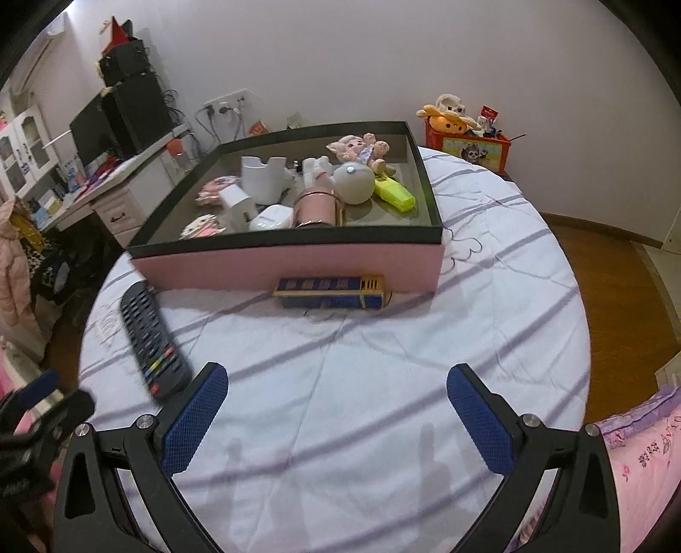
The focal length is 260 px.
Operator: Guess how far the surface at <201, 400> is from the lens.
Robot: 3.3 inches
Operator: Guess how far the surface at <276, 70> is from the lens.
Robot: 31.6 inches
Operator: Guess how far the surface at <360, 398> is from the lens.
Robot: 5.7 inches
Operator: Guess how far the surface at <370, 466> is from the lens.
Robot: 4.7 inches
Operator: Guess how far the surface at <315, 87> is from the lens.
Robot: 34.3 inches
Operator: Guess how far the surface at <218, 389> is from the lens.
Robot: 3.9 inches
